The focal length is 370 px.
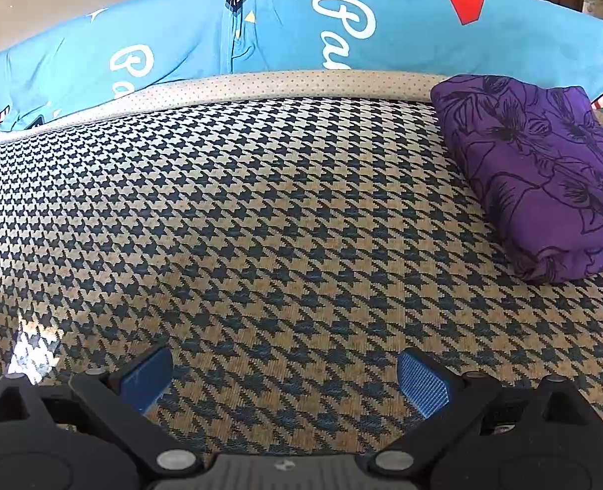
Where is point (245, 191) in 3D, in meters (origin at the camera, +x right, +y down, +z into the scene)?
(-0.052, -0.050, 0.343)

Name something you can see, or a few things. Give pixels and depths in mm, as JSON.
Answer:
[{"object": "houndstooth cloth", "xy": [261, 227], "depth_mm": 312}, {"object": "blue bolster", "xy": [192, 43], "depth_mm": 457}, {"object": "folded purple floral garment", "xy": [566, 182], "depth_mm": 243}]

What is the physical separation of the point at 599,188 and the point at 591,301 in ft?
0.35

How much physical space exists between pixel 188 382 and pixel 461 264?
8.42 inches

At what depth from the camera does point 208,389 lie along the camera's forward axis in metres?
0.21

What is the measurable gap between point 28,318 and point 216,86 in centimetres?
37.2

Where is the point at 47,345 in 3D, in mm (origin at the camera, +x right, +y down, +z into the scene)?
(-202, 79, 238)

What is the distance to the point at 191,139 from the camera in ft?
1.36

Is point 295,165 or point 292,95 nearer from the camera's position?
point 295,165

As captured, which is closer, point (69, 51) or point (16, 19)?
point (69, 51)

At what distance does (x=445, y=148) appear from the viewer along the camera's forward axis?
1.202ft

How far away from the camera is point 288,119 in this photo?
424 mm

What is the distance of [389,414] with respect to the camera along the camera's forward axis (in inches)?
7.61

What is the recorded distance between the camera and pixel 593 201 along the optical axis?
0.756ft

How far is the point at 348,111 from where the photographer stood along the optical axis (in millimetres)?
428

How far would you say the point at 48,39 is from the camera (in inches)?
18.19

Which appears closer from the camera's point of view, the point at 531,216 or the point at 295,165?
the point at 531,216

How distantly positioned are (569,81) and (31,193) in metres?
0.77
